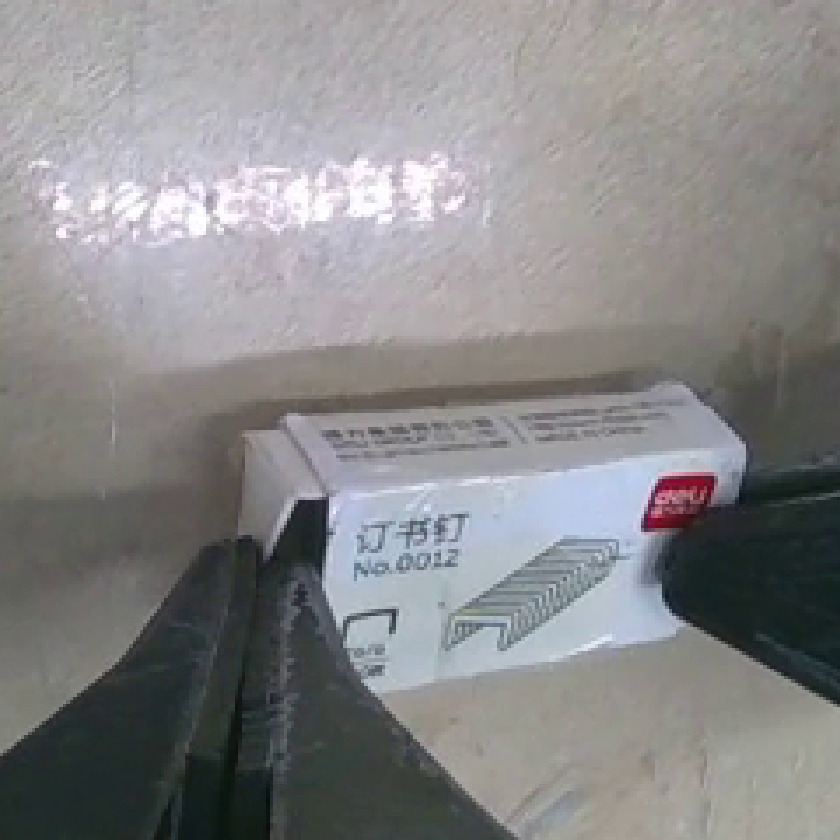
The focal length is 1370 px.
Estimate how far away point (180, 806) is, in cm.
8.1
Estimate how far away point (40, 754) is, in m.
0.089
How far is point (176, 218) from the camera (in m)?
0.148
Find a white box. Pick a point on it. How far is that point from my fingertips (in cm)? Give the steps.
Where the fingertips would meet: at (258, 583), depth ~ 14.8 cm
White box: at (495, 530), depth ~ 15.3 cm
Forward = object depth - fingertip depth = 15.3 - 14.8 = 0.5 cm
Right of the fingertips ~ 2.6 cm
Down from the fingertips ~ -0.5 cm
Total distance = sqrt(forward**2 + right**2 + down**2) = sqrt(0.5**2 + 2.6**2 + (-0.5)**2) = 2.7 cm
